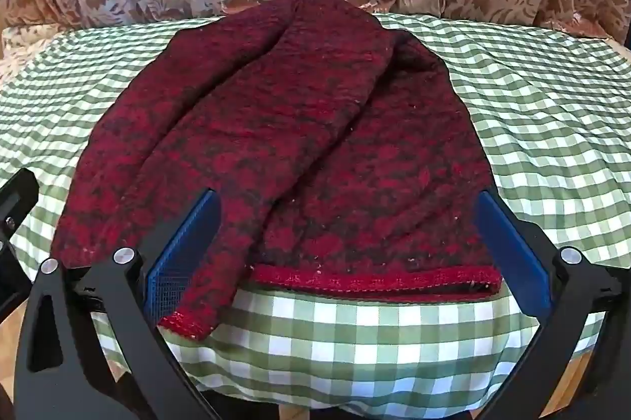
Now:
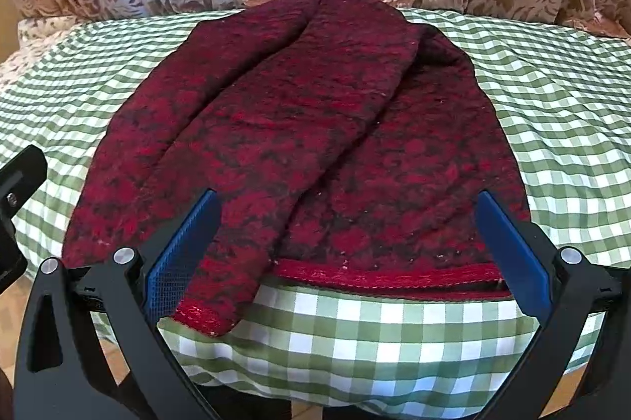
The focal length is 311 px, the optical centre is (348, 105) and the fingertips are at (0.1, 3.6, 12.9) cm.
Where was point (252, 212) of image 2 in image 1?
[230, 219]
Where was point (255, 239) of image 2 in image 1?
[231, 246]
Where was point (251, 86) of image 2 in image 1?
[228, 95]
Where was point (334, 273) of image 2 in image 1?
[309, 277]
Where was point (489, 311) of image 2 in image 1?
[465, 313]
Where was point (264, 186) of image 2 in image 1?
[240, 194]
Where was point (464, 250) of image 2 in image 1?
[436, 254]
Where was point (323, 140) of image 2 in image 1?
[297, 148]
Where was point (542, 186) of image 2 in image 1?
[517, 188]
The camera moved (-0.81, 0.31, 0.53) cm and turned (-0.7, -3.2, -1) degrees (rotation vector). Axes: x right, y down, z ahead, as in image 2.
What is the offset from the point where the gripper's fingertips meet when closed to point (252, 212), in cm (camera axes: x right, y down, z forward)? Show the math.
Same point in image 1: (230, 219)
Lens distortion: too large to triangulate
Depth by eye ≈ 17.3 cm
Right of the camera ≈ -5.8 cm
Down from the camera ≈ 6.5 cm
From the fingertips = (right, down, depth) - fingertips = (-5.8, 6.5, 17.3) - (0.1, 3.6, 12.9) = (-5.9, 2.9, 4.4) cm
If I closed now, would that point be between the fingertips? no
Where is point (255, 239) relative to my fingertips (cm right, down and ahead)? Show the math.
Same point in image 1: (231, 246)
Lens distortion: too large to triangulate
Depth by eye ≈ 16.0 cm
Right of the camera ≈ -5.4 cm
Down from the camera ≈ 7.7 cm
From the fingertips = (right, down, depth) - fingertips = (-5.4, 7.7, 16.0) - (0.1, 3.6, 12.9) = (-5.5, 4.1, 3.1) cm
If I closed now, would that point be between the fingertips? no
